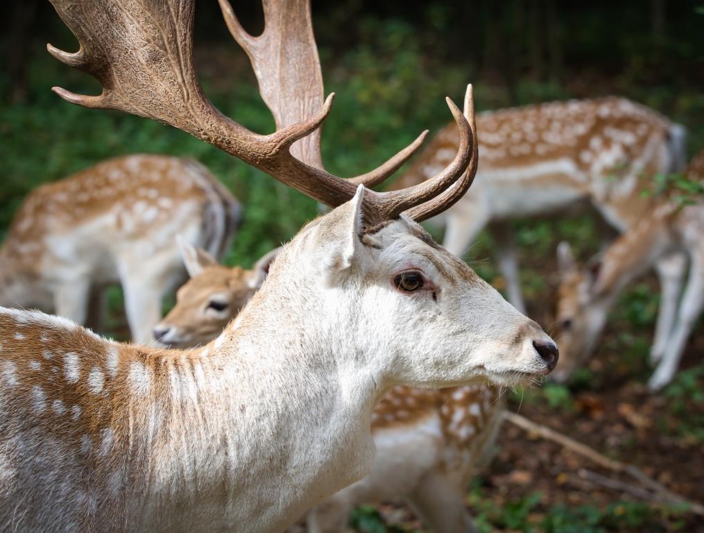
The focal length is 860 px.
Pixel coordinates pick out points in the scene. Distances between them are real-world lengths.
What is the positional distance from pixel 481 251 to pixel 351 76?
4.59m

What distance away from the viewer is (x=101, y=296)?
611 cm

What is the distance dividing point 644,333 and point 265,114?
513cm

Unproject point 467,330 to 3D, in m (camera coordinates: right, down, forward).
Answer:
(0.32, 0.17, 2.35)

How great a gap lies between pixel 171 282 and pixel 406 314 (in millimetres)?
3461

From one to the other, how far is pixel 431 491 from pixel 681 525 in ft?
4.85

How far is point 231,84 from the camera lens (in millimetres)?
11609

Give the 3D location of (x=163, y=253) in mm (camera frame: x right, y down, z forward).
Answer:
(-1219, -83, 5531)

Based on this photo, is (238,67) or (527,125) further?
(238,67)

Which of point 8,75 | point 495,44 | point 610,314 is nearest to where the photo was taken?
point 610,314

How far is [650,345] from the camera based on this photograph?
6699 mm

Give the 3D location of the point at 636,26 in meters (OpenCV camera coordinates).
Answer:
(4.91, -4.14, 14.77)

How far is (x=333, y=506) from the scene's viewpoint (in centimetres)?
342

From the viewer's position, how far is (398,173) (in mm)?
8688

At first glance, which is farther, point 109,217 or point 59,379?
point 109,217

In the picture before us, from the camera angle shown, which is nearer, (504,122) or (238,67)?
(504,122)

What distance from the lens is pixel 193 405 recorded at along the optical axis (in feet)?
7.62

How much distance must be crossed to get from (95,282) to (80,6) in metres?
3.55

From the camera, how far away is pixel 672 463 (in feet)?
16.5

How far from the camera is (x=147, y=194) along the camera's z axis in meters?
5.72

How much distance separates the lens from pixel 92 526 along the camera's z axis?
2.12 meters

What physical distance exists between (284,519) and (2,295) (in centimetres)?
412

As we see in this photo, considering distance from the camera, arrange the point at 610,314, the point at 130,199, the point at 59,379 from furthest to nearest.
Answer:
the point at 610,314
the point at 130,199
the point at 59,379
